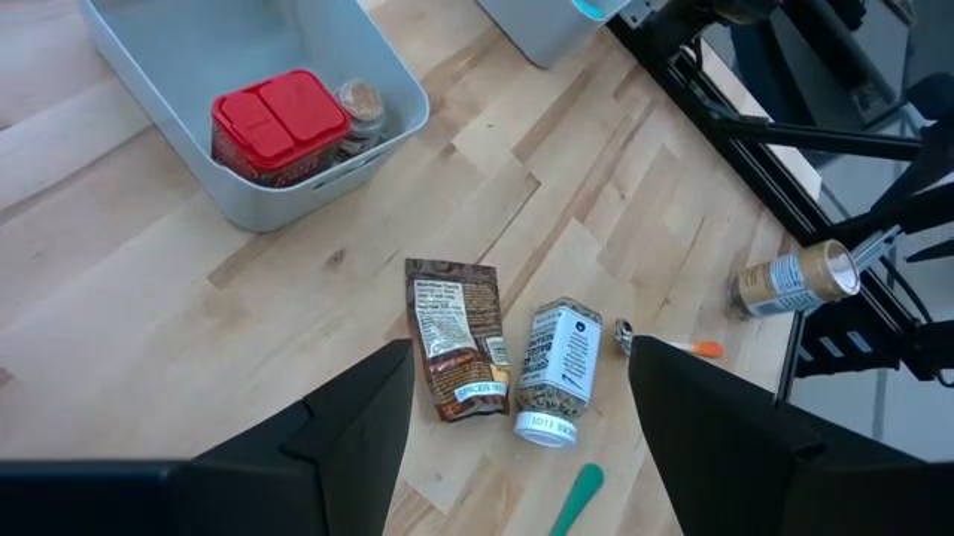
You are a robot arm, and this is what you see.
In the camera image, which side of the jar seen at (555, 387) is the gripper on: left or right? left
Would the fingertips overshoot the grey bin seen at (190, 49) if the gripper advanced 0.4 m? yes
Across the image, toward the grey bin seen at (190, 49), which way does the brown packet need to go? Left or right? left
